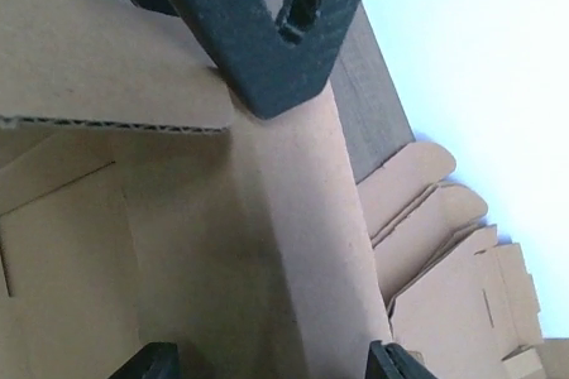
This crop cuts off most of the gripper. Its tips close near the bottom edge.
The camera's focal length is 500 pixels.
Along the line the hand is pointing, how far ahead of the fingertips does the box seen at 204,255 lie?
0.6cm
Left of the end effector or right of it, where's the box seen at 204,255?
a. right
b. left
b
